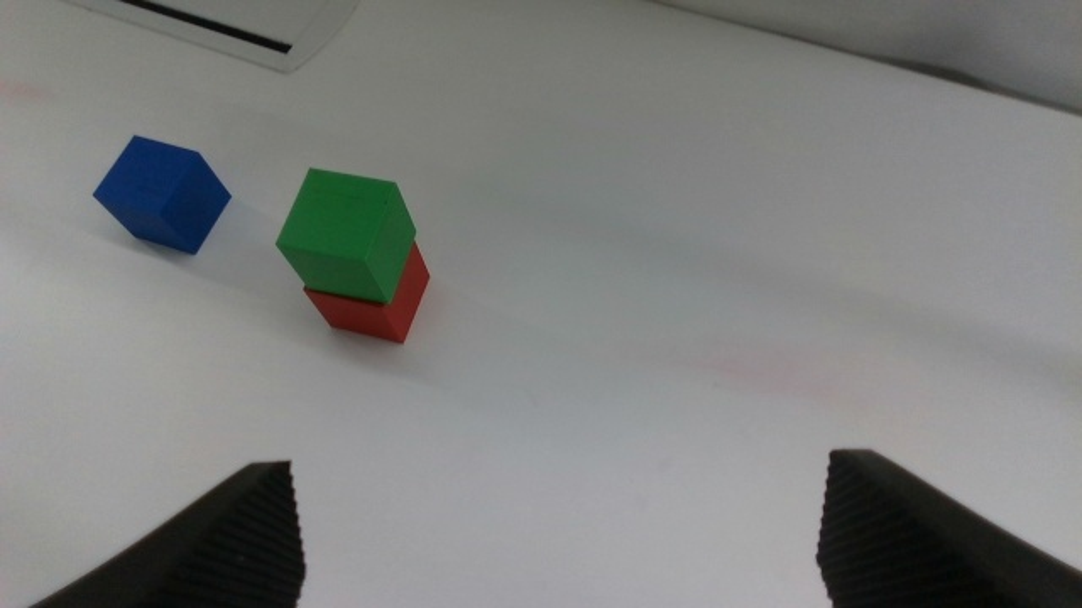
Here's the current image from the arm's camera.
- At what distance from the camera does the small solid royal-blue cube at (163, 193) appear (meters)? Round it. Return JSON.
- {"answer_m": 0.47}
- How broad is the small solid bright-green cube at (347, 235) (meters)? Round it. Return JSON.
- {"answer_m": 0.07}
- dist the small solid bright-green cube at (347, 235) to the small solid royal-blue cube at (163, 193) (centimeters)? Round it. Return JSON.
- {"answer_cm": 15}
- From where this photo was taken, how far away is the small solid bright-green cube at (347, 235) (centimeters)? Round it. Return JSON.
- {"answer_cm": 40}
